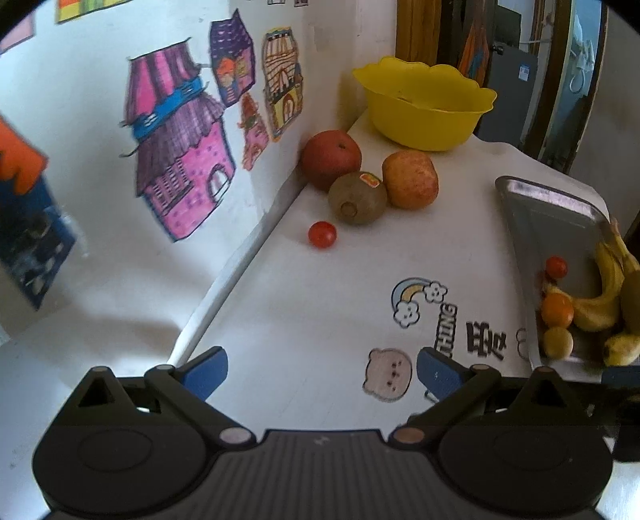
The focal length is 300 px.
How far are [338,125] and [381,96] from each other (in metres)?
0.099

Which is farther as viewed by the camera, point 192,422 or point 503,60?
point 503,60

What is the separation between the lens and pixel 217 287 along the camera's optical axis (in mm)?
227

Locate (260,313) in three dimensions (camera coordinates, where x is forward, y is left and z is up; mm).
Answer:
(225, 46, -29)

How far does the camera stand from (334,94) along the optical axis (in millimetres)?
371

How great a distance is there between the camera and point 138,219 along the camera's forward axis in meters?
0.131

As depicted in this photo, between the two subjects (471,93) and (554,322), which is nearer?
(554,322)

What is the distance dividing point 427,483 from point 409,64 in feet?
1.869

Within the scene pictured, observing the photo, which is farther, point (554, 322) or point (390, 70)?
point (390, 70)

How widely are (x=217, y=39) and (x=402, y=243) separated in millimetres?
234

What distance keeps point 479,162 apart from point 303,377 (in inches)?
16.37

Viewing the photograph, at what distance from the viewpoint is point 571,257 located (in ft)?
0.850

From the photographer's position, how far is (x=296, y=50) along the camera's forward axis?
229 mm

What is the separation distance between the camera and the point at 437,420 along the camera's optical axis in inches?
2.44

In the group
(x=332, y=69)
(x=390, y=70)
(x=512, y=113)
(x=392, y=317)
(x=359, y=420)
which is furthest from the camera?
(x=512, y=113)

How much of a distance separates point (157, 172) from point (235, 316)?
0.126 meters

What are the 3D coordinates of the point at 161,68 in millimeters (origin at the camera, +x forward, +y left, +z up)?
(108, 82, 107)

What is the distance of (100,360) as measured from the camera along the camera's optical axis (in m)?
0.117

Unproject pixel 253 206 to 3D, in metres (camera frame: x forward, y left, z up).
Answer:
(0.232, 0.054, 0.057)

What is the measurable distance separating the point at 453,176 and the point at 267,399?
14.08 inches

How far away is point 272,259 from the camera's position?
0.860 ft

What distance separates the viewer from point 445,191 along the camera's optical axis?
0.335 metres

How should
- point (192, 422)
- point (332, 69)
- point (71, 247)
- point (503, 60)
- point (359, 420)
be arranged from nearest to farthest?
point (192, 422) → point (71, 247) → point (359, 420) → point (332, 69) → point (503, 60)
